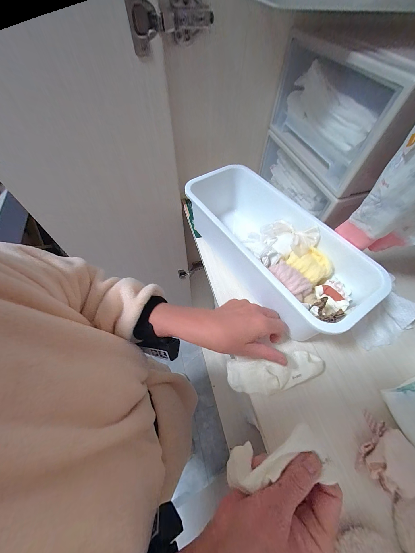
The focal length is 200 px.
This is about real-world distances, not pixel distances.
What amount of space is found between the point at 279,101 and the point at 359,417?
0.581m

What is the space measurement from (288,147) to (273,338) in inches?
15.53

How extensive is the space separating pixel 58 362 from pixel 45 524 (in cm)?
10.9

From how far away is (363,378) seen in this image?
1.010 feet

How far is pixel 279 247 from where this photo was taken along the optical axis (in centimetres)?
36.5

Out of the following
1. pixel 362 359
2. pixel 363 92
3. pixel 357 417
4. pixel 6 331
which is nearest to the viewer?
pixel 6 331

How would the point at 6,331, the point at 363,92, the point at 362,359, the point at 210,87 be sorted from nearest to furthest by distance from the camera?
1. the point at 6,331
2. the point at 363,92
3. the point at 362,359
4. the point at 210,87

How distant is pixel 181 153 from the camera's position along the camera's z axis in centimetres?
53.7

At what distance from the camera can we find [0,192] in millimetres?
951

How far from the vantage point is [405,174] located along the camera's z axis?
20.6 centimetres

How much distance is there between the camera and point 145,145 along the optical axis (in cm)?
48.0

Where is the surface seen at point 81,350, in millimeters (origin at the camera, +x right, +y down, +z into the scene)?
(-136, 80, 218)

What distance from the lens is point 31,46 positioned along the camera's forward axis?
0.247 m

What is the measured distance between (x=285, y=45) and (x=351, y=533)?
690mm

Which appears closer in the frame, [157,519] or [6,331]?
[6,331]

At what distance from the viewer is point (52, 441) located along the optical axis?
0.537 feet

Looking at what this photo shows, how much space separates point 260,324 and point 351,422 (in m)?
0.193

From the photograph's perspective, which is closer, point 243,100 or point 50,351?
point 50,351

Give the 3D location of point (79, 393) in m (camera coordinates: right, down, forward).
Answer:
(-0.126, 0.115, 0.198)

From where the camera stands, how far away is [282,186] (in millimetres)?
471

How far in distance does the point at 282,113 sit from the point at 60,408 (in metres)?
0.570

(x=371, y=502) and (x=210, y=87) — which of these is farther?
(x=210, y=87)

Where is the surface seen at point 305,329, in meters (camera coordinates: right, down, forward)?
(0.157, 0.084, 0.323)
